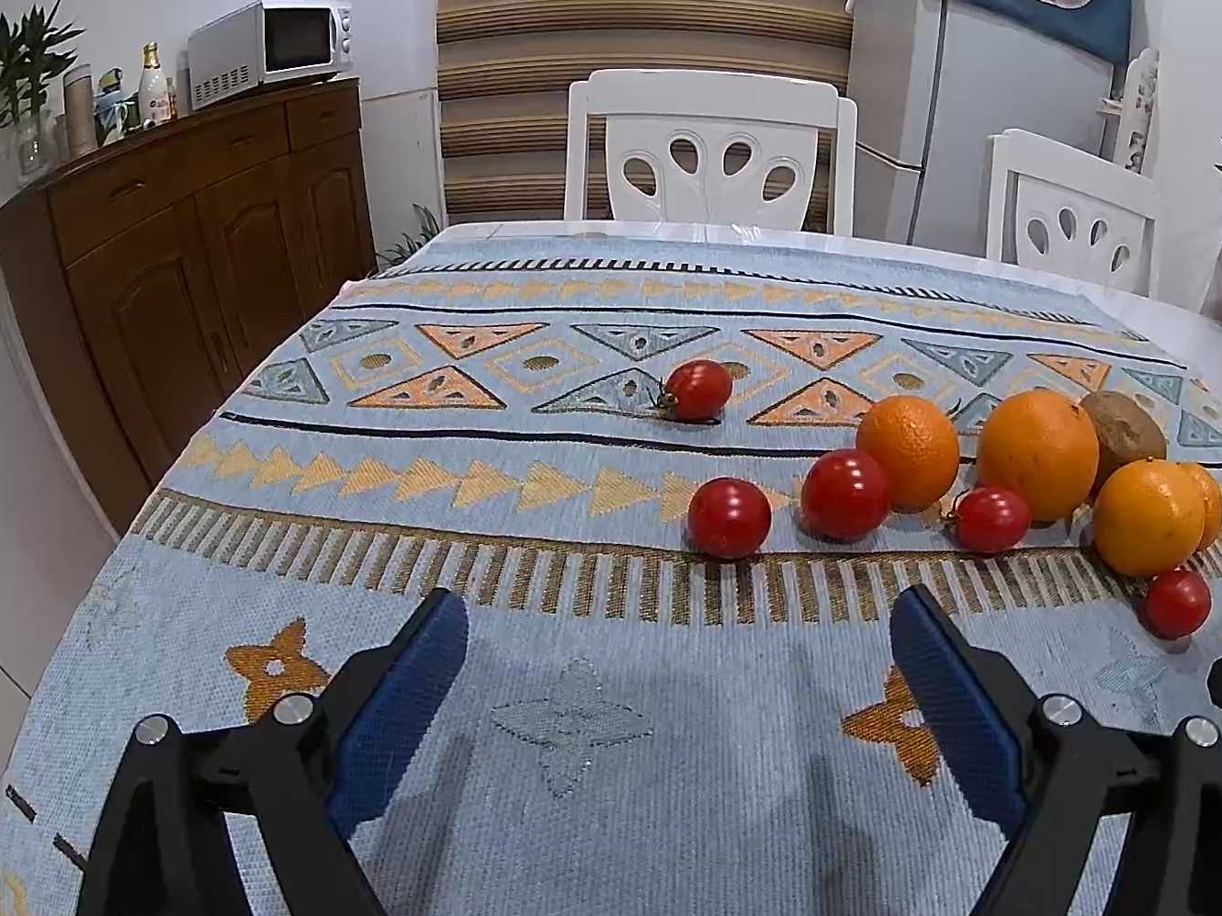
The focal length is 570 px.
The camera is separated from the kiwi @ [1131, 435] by 20.5 cm.
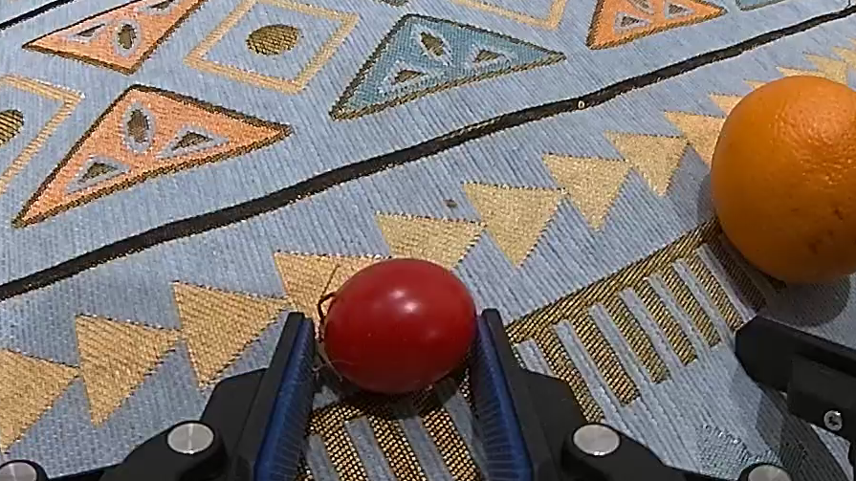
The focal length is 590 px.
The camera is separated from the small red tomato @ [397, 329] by 10.8 cm.
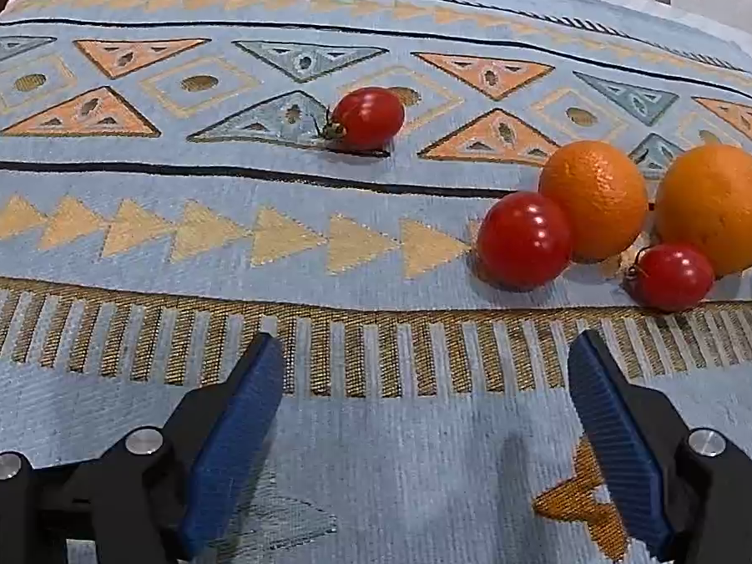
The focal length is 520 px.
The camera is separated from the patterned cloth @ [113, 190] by 17.2 cm.
